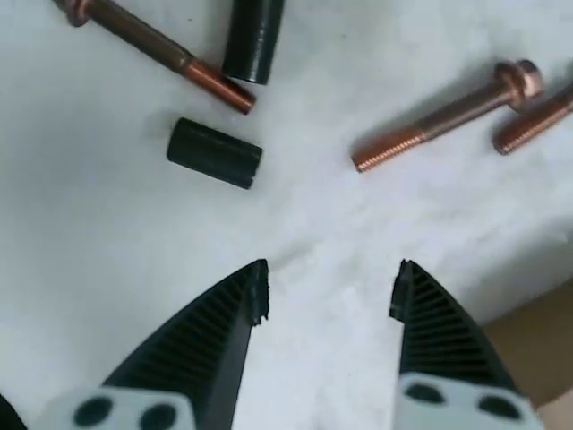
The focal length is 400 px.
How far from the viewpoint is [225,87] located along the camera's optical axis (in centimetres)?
15.4

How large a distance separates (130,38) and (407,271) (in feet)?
0.41

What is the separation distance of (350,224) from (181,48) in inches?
3.87

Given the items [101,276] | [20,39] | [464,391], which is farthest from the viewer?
[101,276]

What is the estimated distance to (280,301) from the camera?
192 millimetres

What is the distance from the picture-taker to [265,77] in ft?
0.49

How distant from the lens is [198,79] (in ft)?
0.50

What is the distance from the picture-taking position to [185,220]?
0.581ft

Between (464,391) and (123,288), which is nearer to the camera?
(464,391)

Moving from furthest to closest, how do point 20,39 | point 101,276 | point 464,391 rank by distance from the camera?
point 101,276 → point 20,39 → point 464,391

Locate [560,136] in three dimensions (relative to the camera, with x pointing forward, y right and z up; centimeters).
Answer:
(17.2, 11.3, 3.3)

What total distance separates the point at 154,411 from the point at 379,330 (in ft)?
0.47

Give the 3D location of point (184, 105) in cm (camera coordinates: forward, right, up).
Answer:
(16.1, -4.4, 4.4)

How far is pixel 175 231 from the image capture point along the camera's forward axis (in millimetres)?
178

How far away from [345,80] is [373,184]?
0.04 metres

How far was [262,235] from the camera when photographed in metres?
0.18

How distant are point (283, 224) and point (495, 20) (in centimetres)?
11.7

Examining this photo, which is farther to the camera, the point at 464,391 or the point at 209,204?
the point at 209,204

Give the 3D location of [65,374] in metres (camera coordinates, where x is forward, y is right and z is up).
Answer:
(0.199, -0.113, -0.078)

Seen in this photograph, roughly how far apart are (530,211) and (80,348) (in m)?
0.22

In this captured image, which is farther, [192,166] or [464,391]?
[192,166]

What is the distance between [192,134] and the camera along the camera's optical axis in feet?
0.50

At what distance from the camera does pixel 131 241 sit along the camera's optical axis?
17.9 cm
